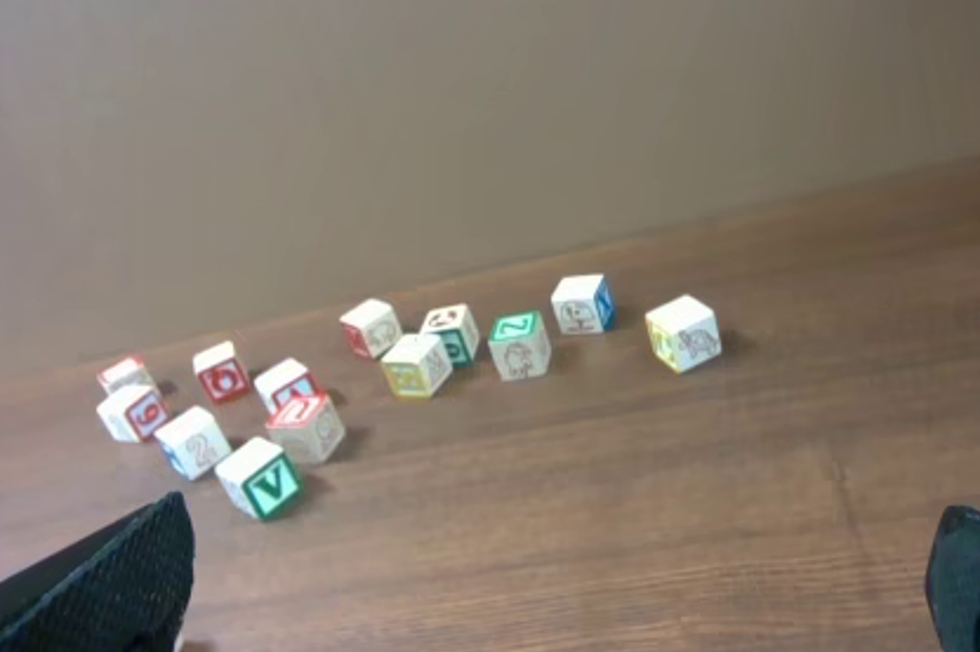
> How far is the small pale wooden cube at column 194, row 441 from where the picture was taken in centimeters? Digits only.
47.4
> quick check: the small pale wooden cube at column 194, row 441 left or right of the tool tip
left
